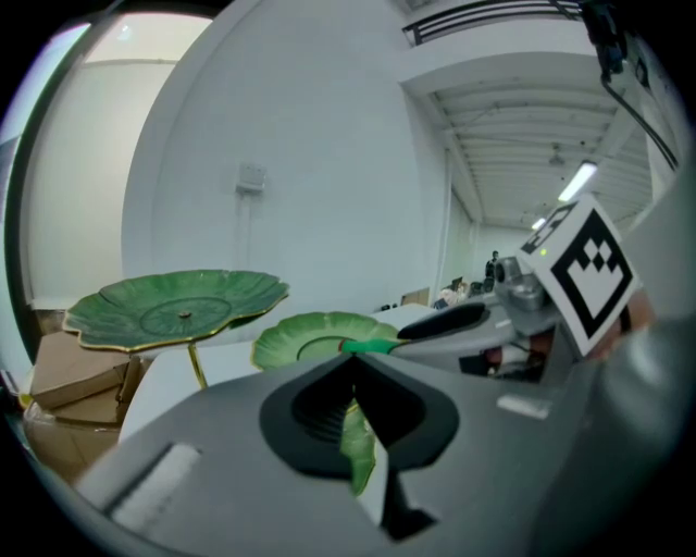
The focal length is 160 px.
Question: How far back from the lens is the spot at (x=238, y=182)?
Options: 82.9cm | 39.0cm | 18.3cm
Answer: 39.0cm

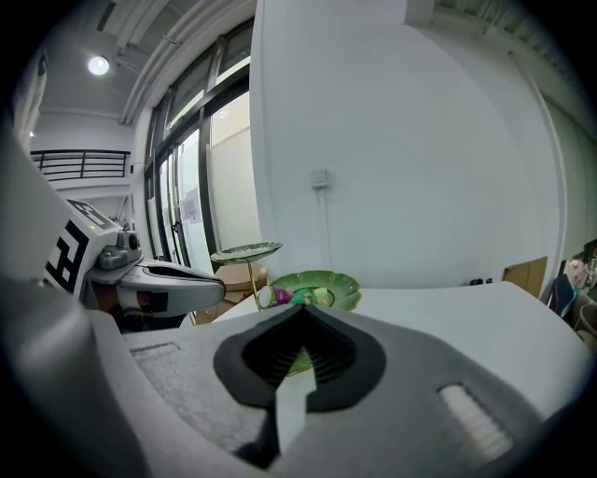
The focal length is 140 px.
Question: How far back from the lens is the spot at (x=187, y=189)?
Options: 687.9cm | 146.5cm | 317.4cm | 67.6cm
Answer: 146.5cm

